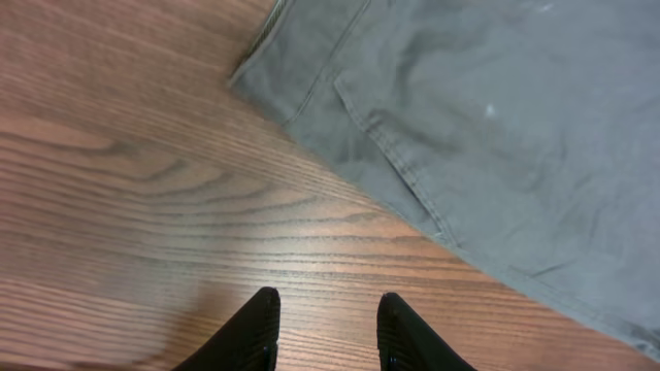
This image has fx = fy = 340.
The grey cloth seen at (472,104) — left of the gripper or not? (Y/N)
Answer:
N
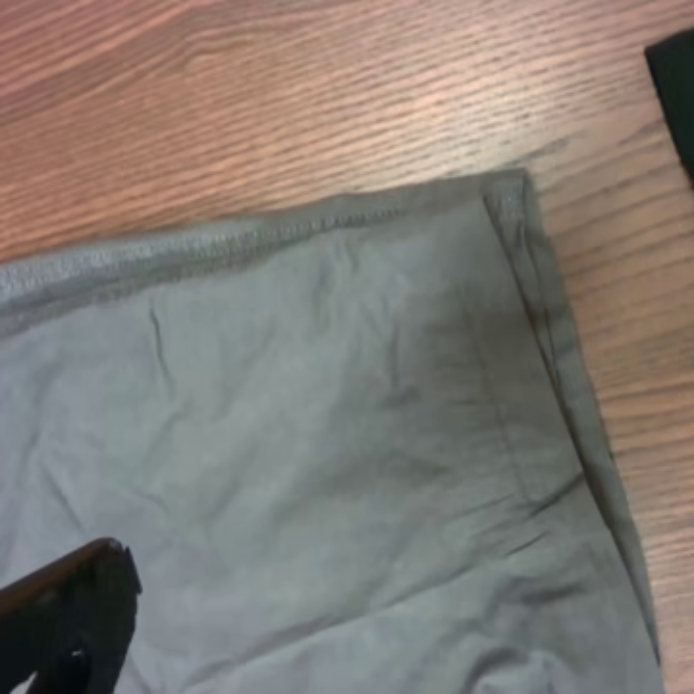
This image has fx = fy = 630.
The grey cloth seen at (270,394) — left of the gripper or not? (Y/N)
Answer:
Y
